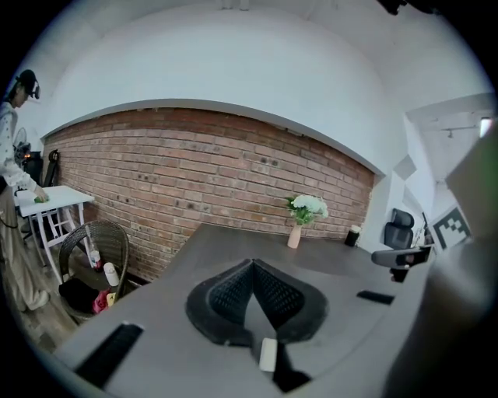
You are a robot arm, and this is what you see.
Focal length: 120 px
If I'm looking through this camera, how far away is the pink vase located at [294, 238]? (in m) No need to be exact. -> 0.58 m
